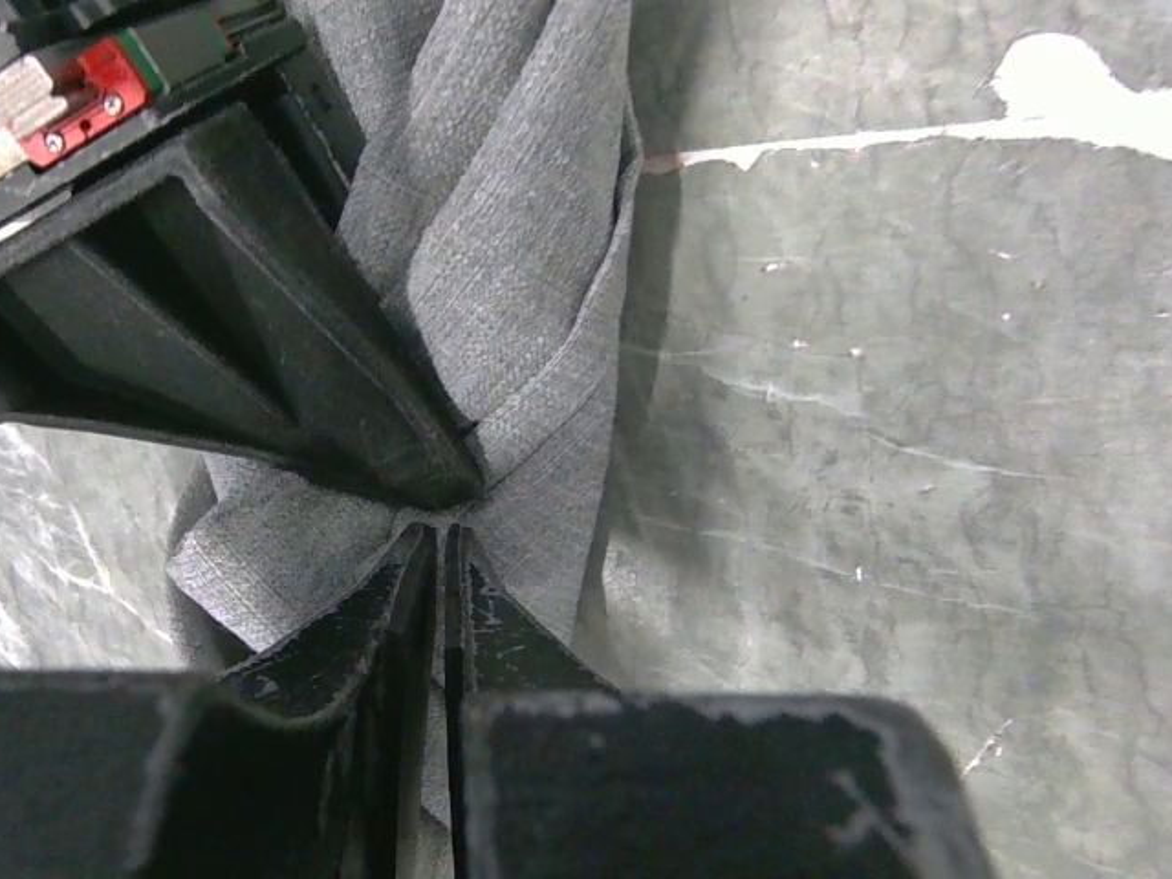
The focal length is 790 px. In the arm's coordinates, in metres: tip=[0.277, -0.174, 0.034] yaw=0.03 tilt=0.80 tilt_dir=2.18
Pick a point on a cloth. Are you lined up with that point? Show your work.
Cloth: pixel (482, 81)
Spot straight below the gripper: (499, 503)
Gap right in the image ~ 0.011 m (as if seen from straight overhead; perspective puts the point's pixel left of the landing spot)
Gap up in the image ~ 0.078 m
Image right, in the arm's axes = (cos(yaw), sin(yaw)) = (cos(0.03), sin(0.03)) = (1.000, 0.030)
Image up, in the arm's axes = (-sin(yaw), cos(yaw)) = (-0.030, 1.000)
Move = gap right * image right + gap up * image up = 0.011 * (1.000, 0.030) + 0.078 * (-0.030, 1.000) = (0.009, 0.078) m
Goal = tip + move = (0.277, -0.174) + (0.009, 0.078) = (0.286, -0.096) m
Length of the move = sqrt(0.009**2 + 0.078**2) = 0.079 m
Lined up (within 0.02 m)? 0.079 >= 0.02, so no
